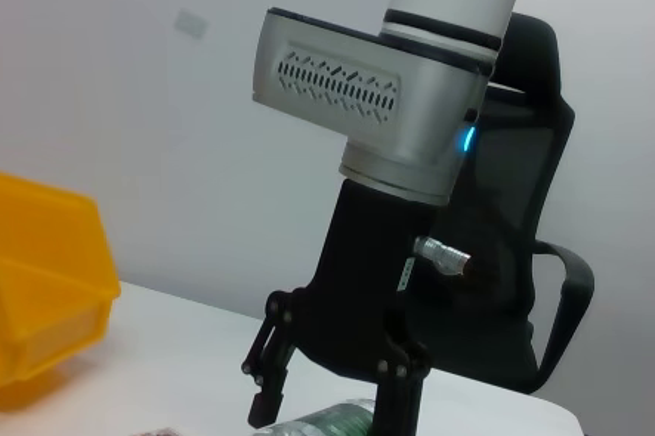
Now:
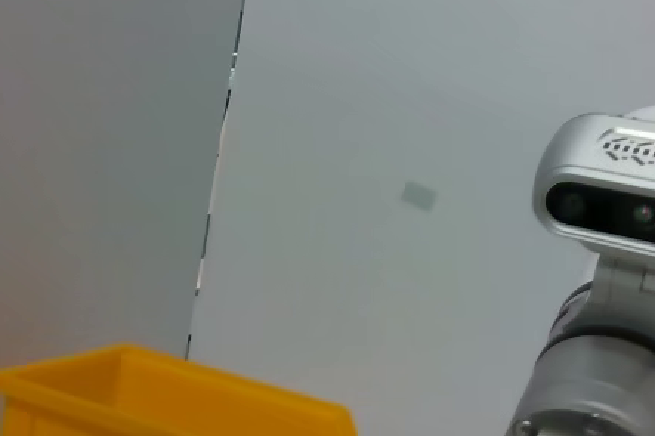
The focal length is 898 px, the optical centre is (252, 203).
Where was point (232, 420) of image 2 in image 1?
out of view
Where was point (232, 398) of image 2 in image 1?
out of view
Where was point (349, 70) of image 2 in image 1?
out of view
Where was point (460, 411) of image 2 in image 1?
[218, 227]
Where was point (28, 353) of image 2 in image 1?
out of view
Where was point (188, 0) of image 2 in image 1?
out of view
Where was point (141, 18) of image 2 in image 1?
out of view
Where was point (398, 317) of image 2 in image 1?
[167, 140]
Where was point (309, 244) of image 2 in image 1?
[86, 67]
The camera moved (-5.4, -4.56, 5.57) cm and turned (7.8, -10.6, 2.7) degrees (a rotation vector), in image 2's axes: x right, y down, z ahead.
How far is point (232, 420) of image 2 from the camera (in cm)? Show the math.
Same point in image 1: out of view, so can't triangulate
Depth ≈ 61.6 cm
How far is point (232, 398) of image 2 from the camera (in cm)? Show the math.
Same point in image 1: out of view, so can't triangulate
Depth ≈ 61.7 cm
